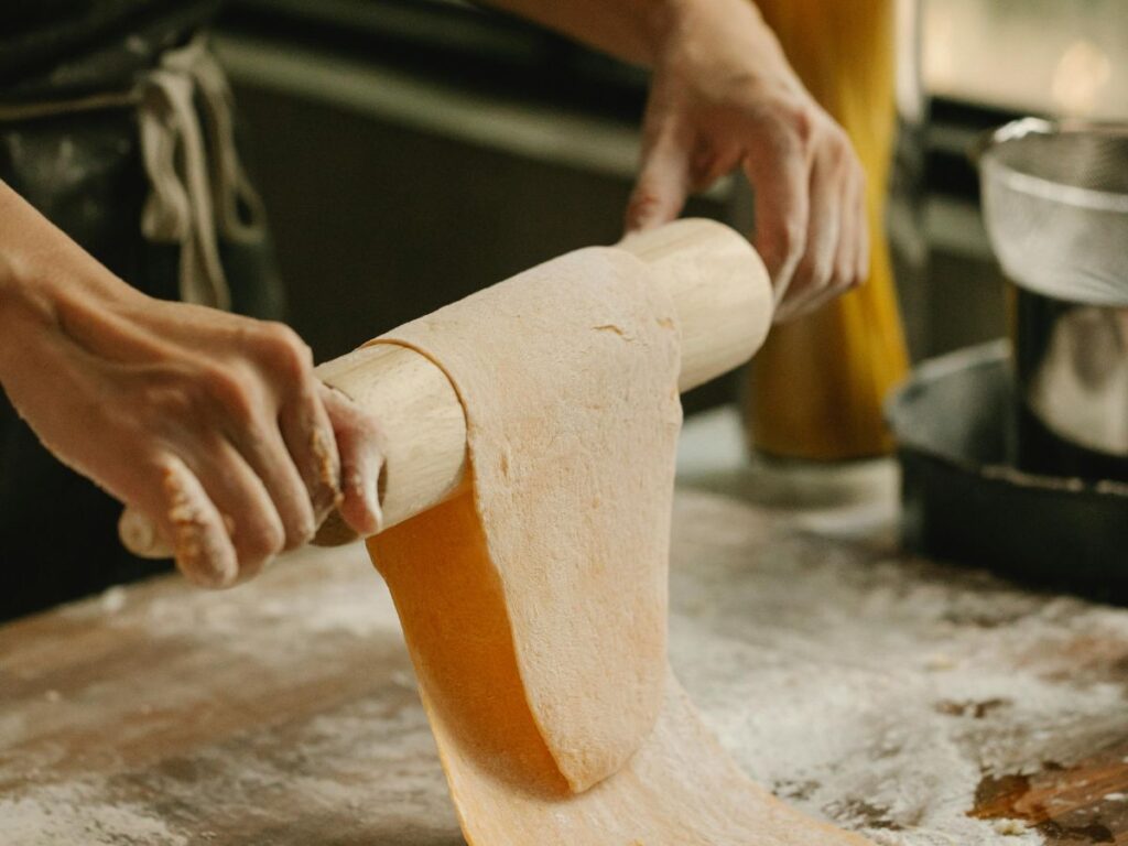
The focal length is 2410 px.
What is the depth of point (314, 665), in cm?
143.1
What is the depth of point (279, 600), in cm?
151.5
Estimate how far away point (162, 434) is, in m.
1.013
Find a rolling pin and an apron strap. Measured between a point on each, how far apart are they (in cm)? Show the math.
Rolling pin: at (434, 405), depth ≈ 113.2 cm
Apron strap: at (192, 172), depth ≈ 156.2 cm
Difference across the image ≈ 23.7 cm
Depth difference = 156.2 - 113.2 = 43.0 cm
Distance = √(difference across the image² + depth difference²) = √(23.7² + 43.0²) = 49.1 cm
